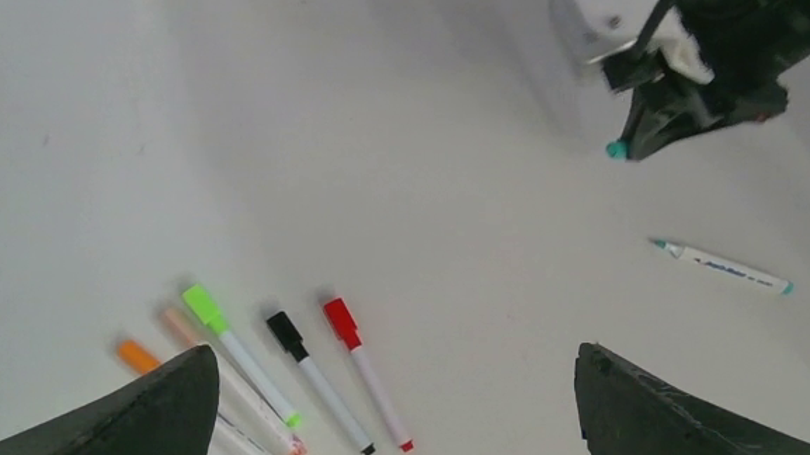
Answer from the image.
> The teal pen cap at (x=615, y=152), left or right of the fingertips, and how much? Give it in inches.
Should be 5.9 inches to the right.
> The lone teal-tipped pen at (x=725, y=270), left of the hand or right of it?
Right, no doubt.
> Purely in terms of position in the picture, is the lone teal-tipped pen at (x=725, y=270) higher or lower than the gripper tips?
In the picture, the lone teal-tipped pen at (x=725, y=270) appears higher than the gripper tips.
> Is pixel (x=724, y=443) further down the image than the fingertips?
Yes.
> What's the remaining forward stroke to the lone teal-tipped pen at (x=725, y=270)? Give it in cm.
21.9 centimetres or so.
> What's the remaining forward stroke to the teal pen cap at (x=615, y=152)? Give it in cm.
Close to 25.2 centimetres.
